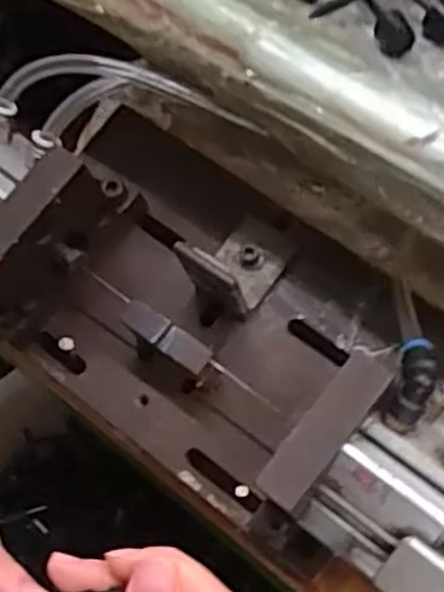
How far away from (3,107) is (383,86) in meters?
0.185

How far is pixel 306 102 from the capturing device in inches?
13.44

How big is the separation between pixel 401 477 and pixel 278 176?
0.668 feet

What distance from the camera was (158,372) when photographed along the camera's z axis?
0.401 metres

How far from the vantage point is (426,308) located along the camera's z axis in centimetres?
39.6

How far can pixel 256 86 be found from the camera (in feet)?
1.156

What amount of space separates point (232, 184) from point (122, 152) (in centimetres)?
6.8

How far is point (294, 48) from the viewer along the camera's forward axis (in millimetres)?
348

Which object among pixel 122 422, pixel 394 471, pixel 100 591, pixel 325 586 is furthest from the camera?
pixel 122 422

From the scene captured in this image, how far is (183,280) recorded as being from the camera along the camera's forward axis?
1.364 ft

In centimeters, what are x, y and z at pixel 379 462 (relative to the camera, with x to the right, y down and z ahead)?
(6.4, 6.8, 30.4)

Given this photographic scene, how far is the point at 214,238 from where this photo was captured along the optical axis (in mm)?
415

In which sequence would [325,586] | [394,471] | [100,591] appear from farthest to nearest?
[325,586] → [394,471] → [100,591]

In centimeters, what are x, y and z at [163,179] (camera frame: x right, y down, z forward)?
(-3.3, -6.3, 44.2)

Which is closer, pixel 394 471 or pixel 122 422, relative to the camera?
pixel 394 471

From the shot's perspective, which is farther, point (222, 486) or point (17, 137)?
point (17, 137)

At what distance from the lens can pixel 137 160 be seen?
0.447m

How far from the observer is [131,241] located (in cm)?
43.0

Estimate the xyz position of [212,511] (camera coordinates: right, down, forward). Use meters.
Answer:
(-0.005, 0.108, 0.376)

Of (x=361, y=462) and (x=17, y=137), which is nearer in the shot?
(x=361, y=462)

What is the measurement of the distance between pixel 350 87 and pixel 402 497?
0.172 meters

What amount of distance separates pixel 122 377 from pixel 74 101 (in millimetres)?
137

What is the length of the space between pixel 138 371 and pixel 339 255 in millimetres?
122
